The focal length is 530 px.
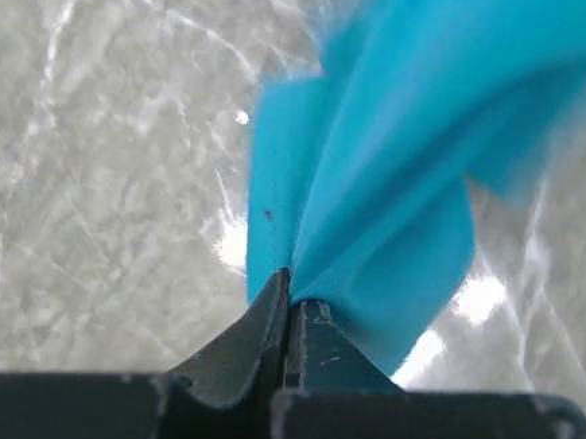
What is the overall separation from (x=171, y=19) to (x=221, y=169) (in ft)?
0.291

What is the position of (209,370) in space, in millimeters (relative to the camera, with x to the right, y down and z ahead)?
(-13, 23, 81)

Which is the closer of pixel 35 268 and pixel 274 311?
pixel 274 311

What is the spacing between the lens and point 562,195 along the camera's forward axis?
0.277 meters

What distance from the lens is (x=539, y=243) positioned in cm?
28.3

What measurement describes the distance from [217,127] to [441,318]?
16.9 cm

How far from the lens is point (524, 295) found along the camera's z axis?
28.8 cm

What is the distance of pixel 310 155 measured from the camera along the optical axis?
28.7 cm

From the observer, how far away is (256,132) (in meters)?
0.302

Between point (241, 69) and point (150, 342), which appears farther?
point (150, 342)

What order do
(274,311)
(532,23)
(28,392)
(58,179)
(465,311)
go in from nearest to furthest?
(28,392) < (274,311) < (532,23) < (465,311) < (58,179)

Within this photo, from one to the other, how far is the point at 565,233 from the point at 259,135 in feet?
0.583

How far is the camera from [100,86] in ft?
1.035

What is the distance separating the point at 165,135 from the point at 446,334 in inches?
7.89

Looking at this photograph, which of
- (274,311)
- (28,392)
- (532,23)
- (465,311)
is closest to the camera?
(28,392)

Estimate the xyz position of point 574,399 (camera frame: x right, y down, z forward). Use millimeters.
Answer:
(161, 103, 291)

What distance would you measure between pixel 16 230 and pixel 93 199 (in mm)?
58

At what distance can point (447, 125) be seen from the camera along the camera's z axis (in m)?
0.259

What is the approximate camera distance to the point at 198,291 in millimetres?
323

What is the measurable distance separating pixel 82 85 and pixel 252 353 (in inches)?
10.84

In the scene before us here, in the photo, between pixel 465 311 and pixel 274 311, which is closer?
pixel 274 311

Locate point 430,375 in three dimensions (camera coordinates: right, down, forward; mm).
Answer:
(81, 91, 304)

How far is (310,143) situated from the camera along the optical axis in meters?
0.288
